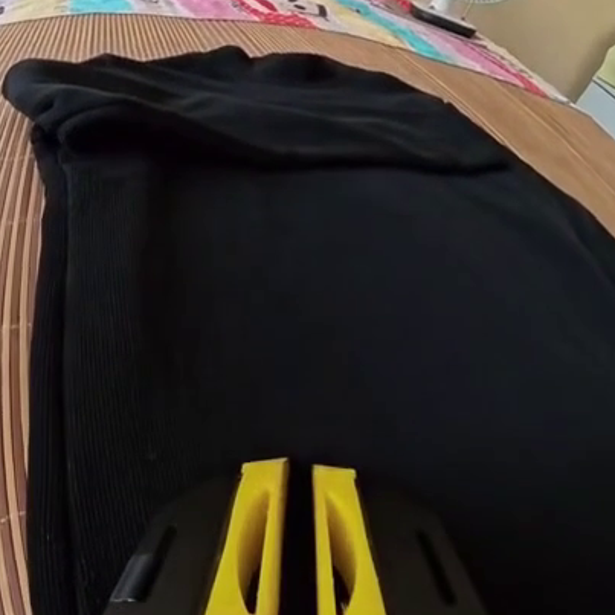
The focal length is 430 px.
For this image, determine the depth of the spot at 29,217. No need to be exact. 342 mm
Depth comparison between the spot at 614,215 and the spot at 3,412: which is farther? The spot at 614,215
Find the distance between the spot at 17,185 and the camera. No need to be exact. 372 mm
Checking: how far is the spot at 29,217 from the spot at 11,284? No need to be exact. 87 mm
